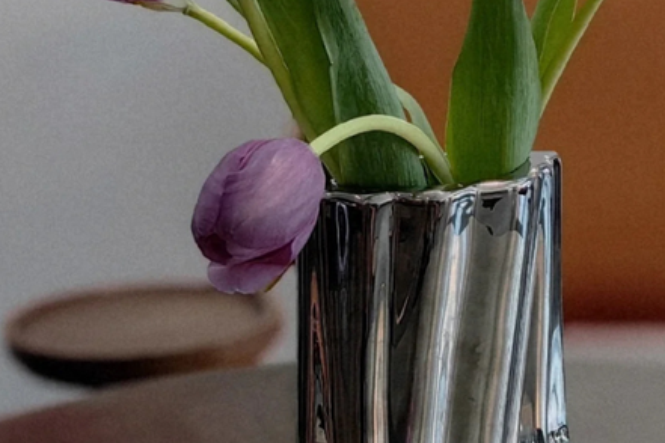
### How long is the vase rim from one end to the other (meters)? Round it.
Approx. 0.10m.

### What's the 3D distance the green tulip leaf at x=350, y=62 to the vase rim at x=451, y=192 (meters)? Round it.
Approx. 0.07m.

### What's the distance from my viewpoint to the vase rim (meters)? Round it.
Approx. 0.92m.

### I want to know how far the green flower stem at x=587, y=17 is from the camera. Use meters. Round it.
Approx. 0.96m.

